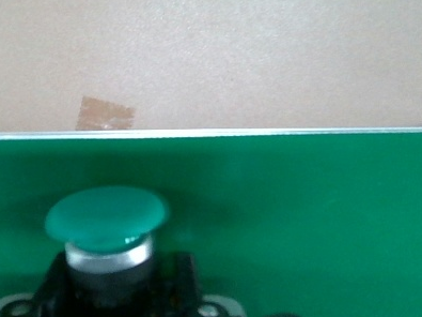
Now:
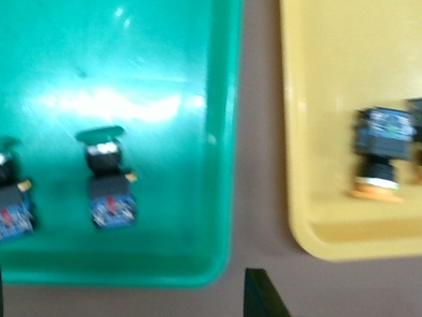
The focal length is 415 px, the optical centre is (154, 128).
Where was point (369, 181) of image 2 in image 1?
out of view
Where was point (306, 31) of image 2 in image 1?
out of view
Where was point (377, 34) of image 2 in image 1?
out of view
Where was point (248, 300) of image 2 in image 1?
on the gripper
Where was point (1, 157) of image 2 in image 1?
out of view
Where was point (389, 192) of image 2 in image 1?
out of view
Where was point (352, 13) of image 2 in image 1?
out of view
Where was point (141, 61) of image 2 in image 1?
out of view
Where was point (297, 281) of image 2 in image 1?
out of view
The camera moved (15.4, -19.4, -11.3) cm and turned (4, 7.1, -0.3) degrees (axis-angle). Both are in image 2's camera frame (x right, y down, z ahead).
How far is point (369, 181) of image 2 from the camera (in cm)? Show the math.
Match in image 1: out of view, so can't triangulate
Depth ≈ 34.8 cm
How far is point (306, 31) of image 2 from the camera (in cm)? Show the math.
Match in image 1: out of view, so can't triangulate
Depth ≈ 36.6 cm
